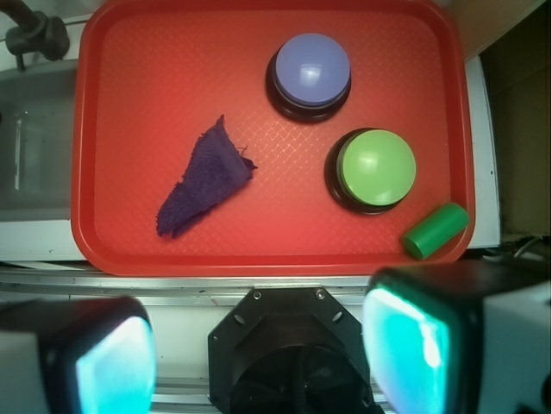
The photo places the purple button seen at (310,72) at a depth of 26.4 centimeters.
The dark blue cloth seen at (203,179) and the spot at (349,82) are 17.2 centimeters apart.
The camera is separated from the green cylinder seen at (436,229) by 27.5 centimeters.
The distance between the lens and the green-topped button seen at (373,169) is 26.0 centimeters.
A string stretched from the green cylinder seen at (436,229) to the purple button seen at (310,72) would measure 19.6 centimeters.
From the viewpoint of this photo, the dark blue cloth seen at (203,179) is 28.5 centimeters away.
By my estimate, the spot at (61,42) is 28.7 centimeters from the camera.
